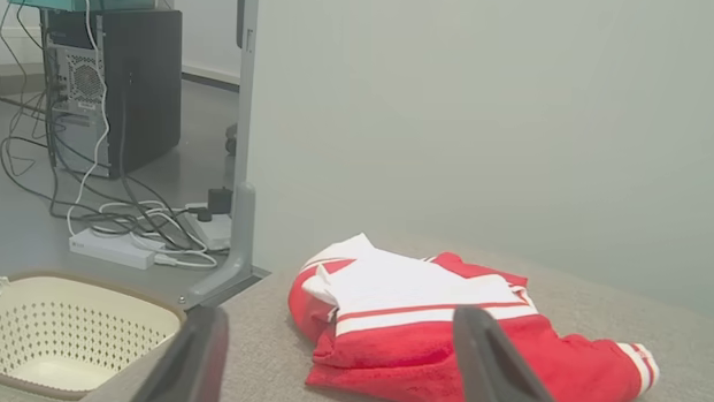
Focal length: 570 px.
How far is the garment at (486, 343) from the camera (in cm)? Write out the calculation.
Actual size ≈ 22.9 cm
Edge pixels: (288, 297), (653, 383)
Size in the image = √((653 - 288)² + (383 - 297)²) = 375 px
Distance = focal length × actual size / size in the image = 570 × 22.9 / 375 = 34.8 cm
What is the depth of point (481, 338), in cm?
9.3
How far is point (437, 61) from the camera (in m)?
0.816
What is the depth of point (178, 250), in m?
1.279
